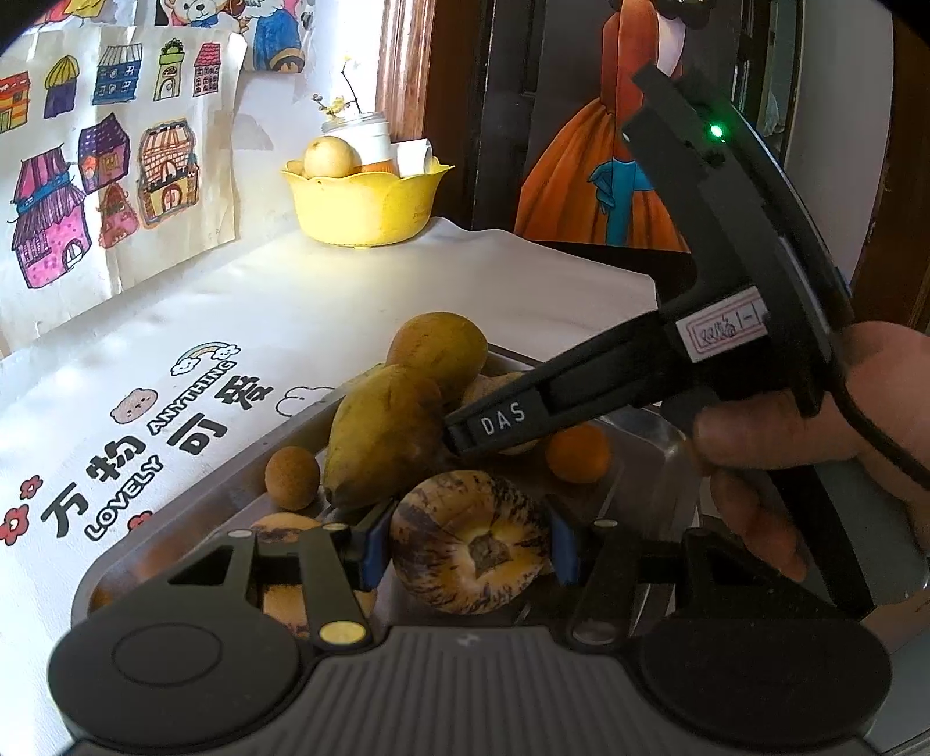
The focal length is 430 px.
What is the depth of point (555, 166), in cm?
78.7
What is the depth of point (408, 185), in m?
0.425
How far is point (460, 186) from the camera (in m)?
0.729
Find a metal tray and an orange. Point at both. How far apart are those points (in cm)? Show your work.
Metal tray: pixel (650, 487), depth: about 21.9 cm
Orange: pixel (576, 452), depth: about 21.2 cm
Offset in the image plane: about 5.0 cm
Depth offset = 21.9 - 21.2 = 0.7 cm
Total distance = sqrt(offset in the image plane^2 + depth offset^2) = sqrt(5.0^2 + 0.7^2) = 5.0 cm
